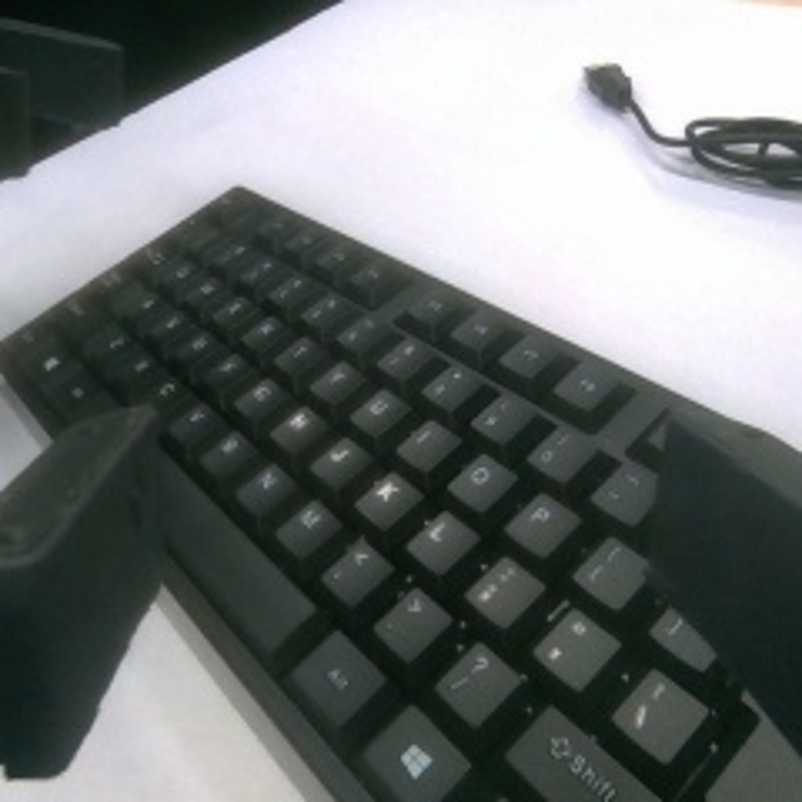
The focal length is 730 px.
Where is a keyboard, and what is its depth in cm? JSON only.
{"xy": [412, 472], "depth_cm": 19.0}
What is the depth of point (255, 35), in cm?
52.2
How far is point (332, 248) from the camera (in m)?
0.263
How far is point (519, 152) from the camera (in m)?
0.327
